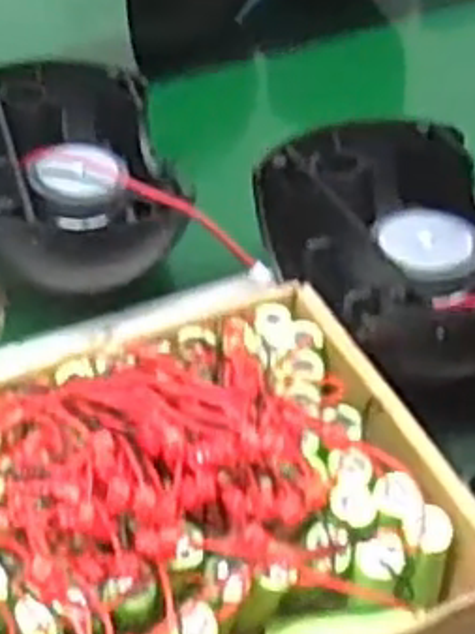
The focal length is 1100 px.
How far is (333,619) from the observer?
346 millimetres

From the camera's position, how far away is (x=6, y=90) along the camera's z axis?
0.483 m

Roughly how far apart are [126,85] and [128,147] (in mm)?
31

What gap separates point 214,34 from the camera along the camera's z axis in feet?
2.035

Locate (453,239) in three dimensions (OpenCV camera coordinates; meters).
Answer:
(0.083, -0.030, 0.431)

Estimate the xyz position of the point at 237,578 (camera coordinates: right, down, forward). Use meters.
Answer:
(0.000, 0.075, 0.322)

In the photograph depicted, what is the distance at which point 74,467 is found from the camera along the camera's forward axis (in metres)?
0.311

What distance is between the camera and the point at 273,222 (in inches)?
17.55

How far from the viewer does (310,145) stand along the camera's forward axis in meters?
0.452

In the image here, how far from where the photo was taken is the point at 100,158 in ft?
1.550

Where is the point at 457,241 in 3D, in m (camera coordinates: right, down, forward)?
(0.084, -0.030, 0.431)

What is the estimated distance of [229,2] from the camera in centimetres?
61.5

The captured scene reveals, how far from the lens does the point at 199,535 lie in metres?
0.327
